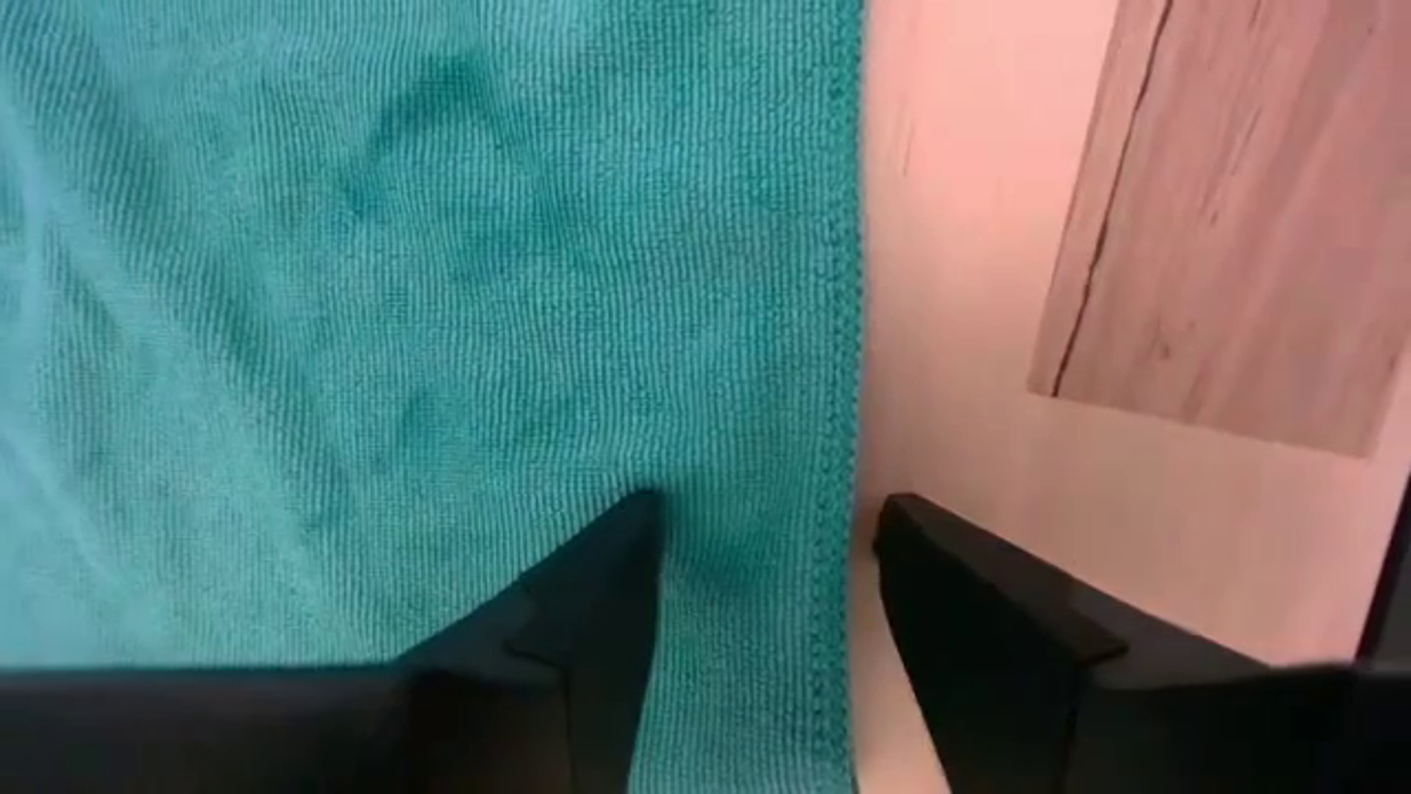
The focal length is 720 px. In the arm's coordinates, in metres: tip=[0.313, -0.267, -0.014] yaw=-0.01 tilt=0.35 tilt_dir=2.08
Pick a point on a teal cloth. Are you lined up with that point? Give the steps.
Teal cloth: pixel (433, 261)
Spot straight below the gripper: (777, 530)
Error right in the picture ≈ -0.048 m
Error up in the picture ≈ 0.040 m
Picture right, in the arm's axes = (cos(yaw), sin(yaw)) = (cos(-0.01), sin(-0.01)) = (1.000, -0.010)
Picture up, in the arm's axes = (-sin(yaw), cos(yaw)) = (0.010, 1.000)
Move = error right × picture right + error up × picture up = -0.048 × (1.000, -0.010) + 0.040 × (0.010, 1.000) = (-0.048, 0.040) m
Goal = tip + move = (0.313, -0.267) + (-0.048, 0.040) = (0.265, -0.227) m
Distance to move = √((-0.048)² + 0.040²) = 0.062 m
Lined up (within 0.02 m)? 0.062 ≥ 0.02, so no
